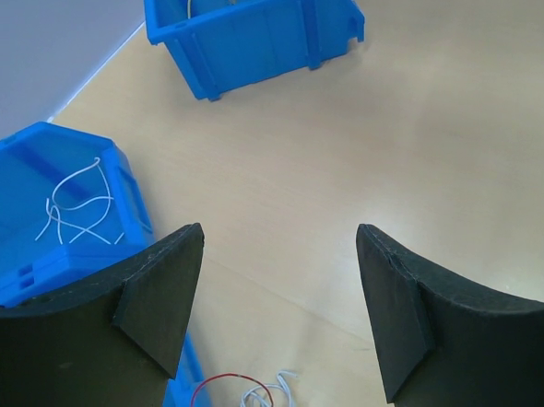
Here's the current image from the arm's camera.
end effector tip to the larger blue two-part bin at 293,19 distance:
12.3 inches
